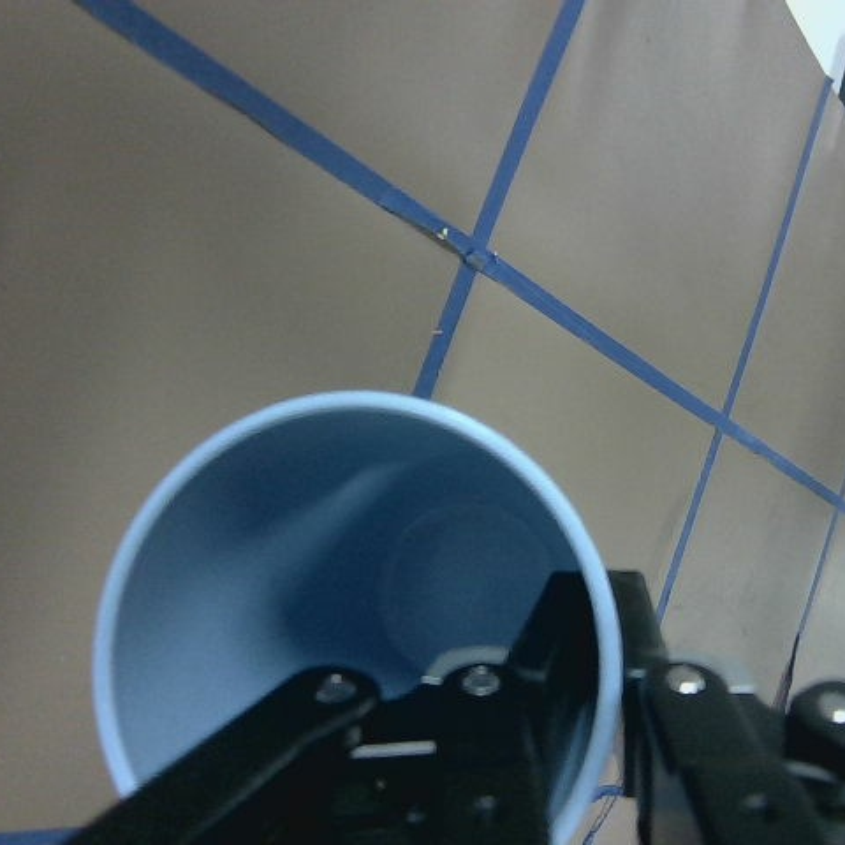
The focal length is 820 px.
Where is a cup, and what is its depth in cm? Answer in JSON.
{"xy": [375, 536], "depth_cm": 21.2}
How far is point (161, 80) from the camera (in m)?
0.24
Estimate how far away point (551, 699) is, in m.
0.12
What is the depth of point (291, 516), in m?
0.18
